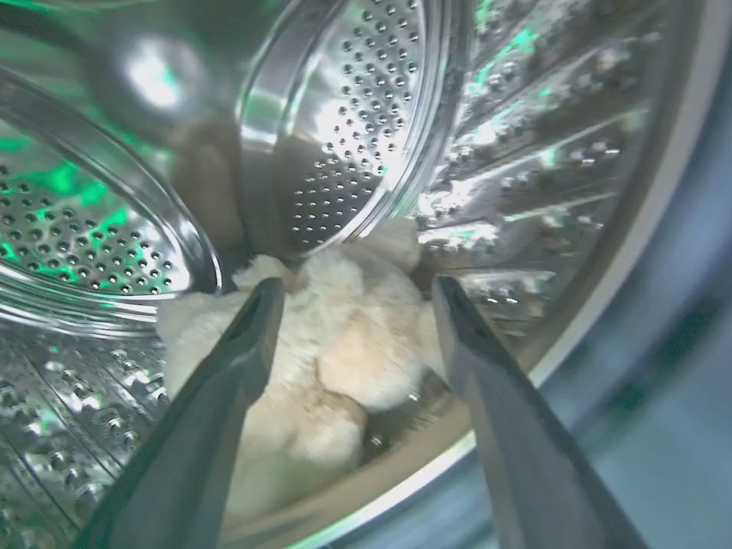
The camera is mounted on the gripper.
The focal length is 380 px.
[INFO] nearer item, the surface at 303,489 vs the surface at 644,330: the surface at 644,330
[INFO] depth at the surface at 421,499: 159 mm
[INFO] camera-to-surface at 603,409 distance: 126 mm
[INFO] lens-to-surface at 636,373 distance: 120 mm
